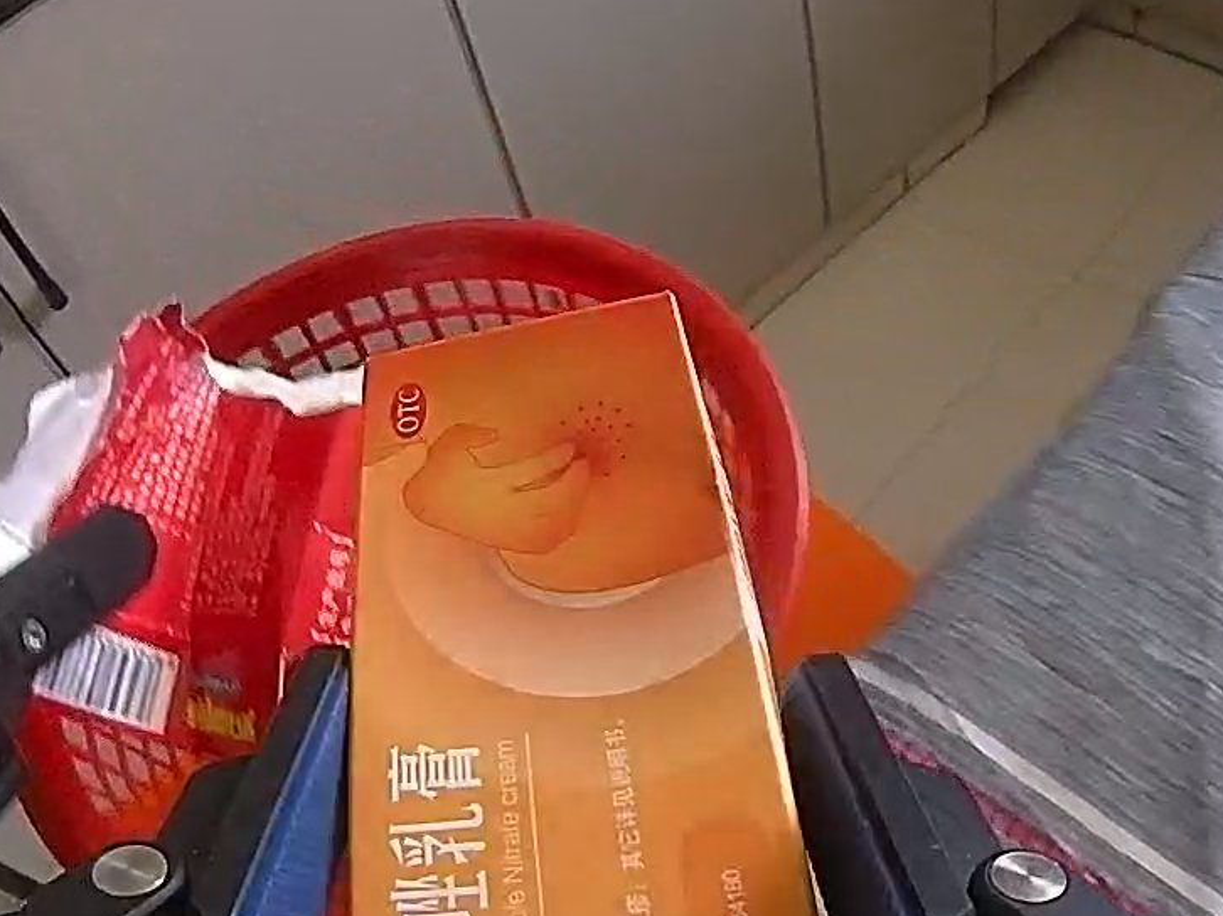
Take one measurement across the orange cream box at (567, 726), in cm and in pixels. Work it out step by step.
Actual size ≈ 4.5 cm
Edges: (352, 768), (772, 687)
Size in the image = √((772 − 352)² + (768 − 687)²) = 428 px
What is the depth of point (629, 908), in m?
0.089
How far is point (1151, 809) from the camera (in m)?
0.151
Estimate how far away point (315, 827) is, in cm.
9.3
